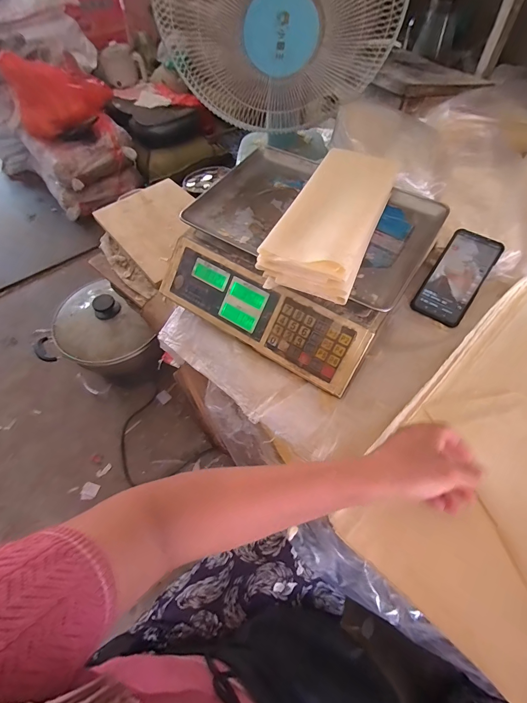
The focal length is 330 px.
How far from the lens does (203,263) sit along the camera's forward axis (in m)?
0.510

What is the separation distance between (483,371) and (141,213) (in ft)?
2.524

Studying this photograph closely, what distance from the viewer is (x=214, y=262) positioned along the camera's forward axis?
502 millimetres

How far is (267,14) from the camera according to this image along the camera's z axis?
1.692 ft

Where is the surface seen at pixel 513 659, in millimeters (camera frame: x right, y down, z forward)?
(214, 262, 284)

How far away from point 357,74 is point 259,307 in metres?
0.530

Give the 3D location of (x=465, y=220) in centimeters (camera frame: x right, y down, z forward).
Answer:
(33.5, -21.8, 55.3)

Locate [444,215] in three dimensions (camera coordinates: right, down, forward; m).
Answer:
(0.261, -0.196, 0.479)

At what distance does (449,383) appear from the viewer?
431 millimetres

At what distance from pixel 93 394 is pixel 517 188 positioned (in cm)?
115.6

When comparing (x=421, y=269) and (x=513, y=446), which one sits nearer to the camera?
(x=513, y=446)

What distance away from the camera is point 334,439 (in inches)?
16.36

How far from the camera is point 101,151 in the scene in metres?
1.383

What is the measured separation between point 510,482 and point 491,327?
219 mm

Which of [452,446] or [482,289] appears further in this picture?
[482,289]

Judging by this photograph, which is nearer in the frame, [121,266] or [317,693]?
[317,693]

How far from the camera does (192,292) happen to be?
1.701 feet

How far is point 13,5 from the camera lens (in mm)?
1313

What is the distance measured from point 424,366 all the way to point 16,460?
3.545ft

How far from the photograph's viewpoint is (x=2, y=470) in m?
0.928

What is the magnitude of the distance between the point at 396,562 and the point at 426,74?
101.6 cm

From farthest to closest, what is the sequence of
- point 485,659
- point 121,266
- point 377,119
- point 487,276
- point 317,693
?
point 121,266 → point 377,119 → point 487,276 → point 317,693 → point 485,659

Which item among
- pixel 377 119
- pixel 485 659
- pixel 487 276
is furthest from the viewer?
pixel 377 119
